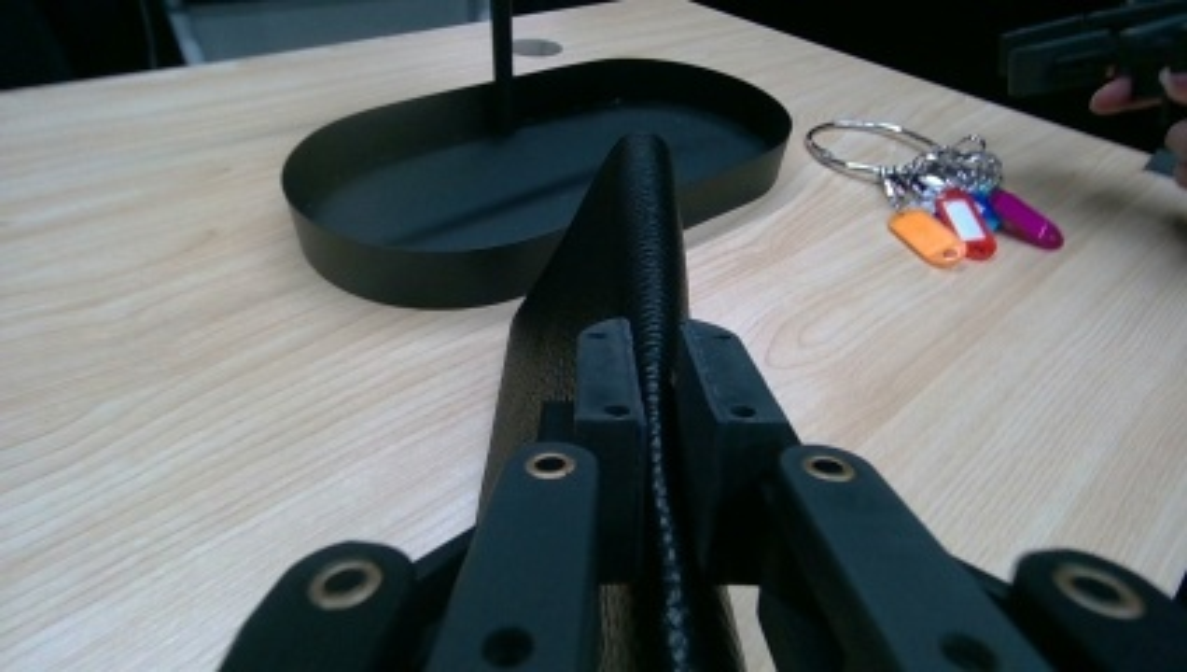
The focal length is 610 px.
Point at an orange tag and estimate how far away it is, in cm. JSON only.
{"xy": [933, 242], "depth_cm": 31.5}
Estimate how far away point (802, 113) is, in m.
0.454
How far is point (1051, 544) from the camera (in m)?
0.195
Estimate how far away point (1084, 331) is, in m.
0.278
